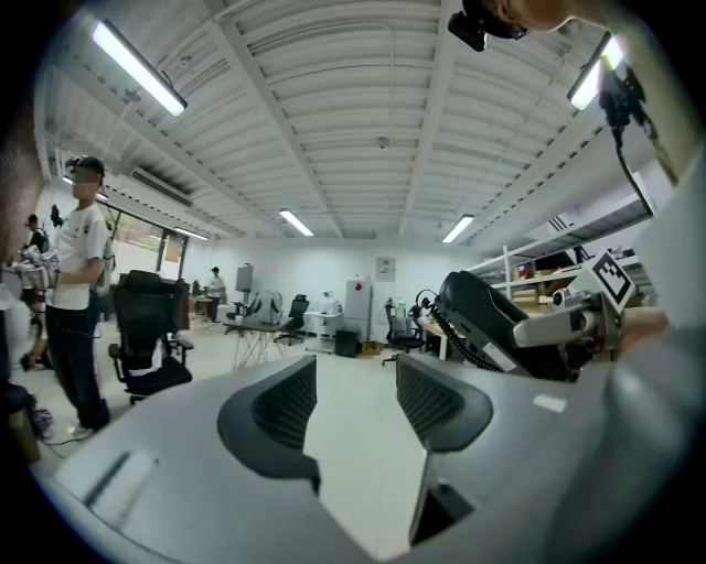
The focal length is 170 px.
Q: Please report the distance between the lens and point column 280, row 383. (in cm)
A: ~5.8 cm
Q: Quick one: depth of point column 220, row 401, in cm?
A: ~3.7 cm
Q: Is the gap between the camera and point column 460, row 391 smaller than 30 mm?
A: no
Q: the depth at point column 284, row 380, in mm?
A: ~60 mm
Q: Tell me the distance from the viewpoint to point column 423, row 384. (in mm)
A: ~65 mm
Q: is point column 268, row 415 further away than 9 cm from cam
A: no
